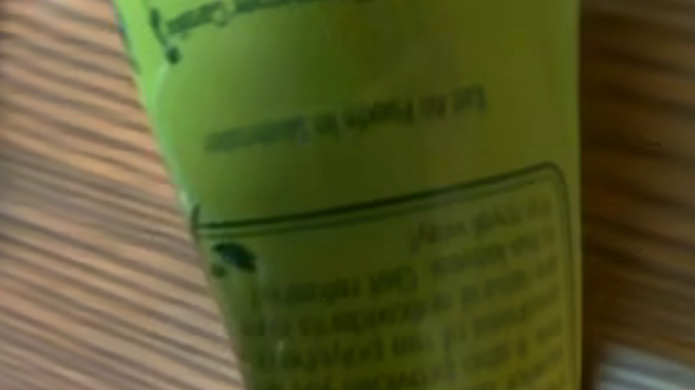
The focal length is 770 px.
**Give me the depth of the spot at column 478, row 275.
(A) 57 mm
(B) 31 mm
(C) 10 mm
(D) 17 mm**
(A)

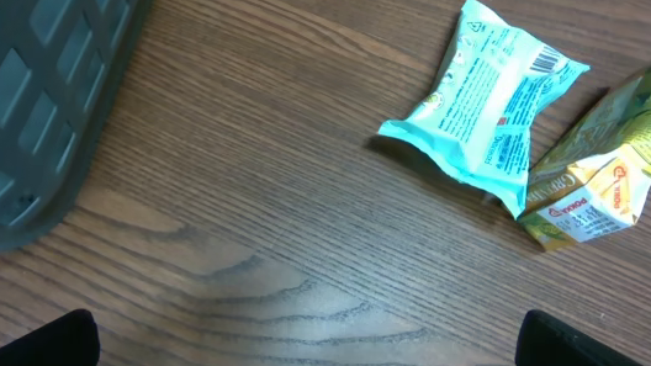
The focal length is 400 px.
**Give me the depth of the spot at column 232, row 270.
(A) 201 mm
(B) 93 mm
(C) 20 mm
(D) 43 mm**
(A)

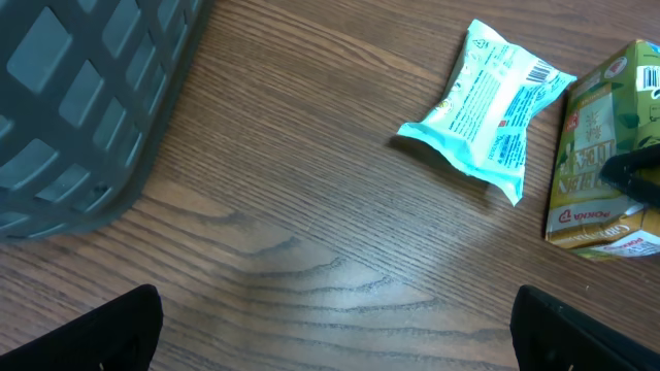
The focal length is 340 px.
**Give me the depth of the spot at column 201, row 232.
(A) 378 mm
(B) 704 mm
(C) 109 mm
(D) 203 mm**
(D)

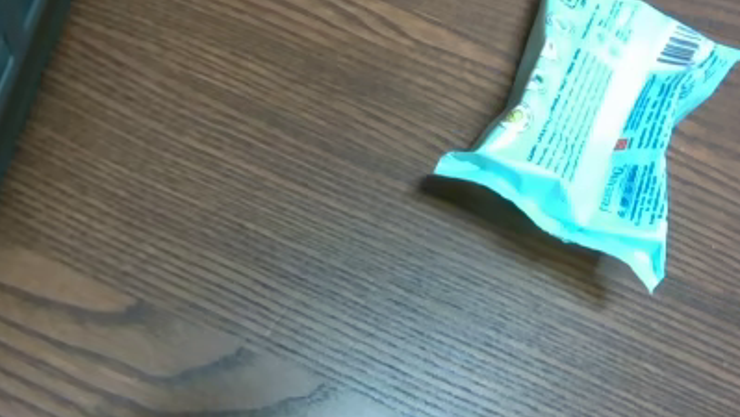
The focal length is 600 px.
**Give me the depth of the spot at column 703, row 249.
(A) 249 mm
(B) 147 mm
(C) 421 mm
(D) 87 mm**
(A)

